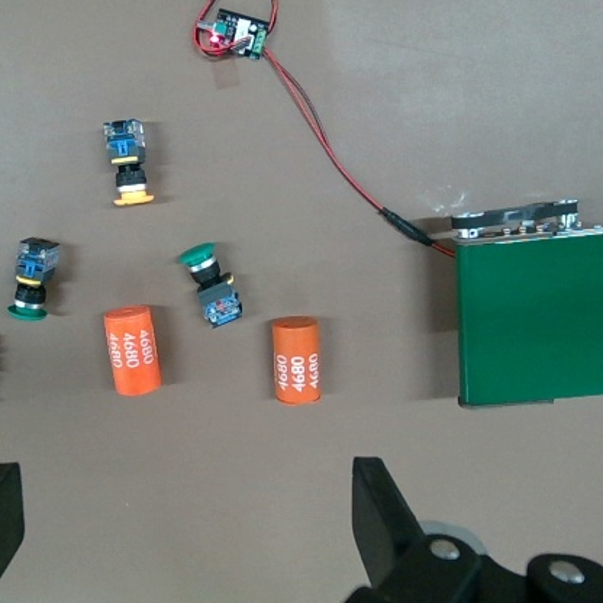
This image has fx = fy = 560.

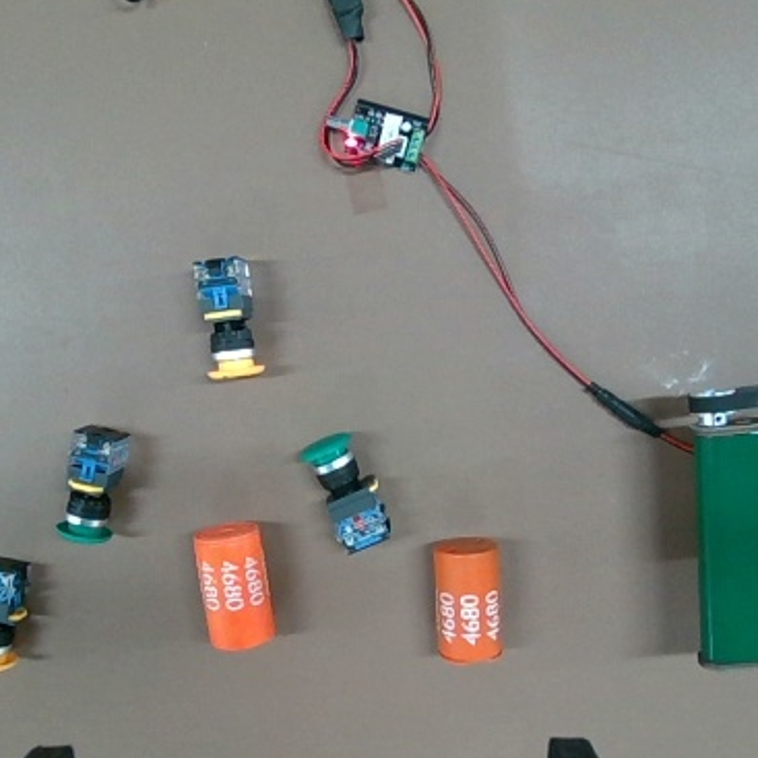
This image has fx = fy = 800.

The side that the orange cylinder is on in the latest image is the left.
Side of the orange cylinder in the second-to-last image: left.
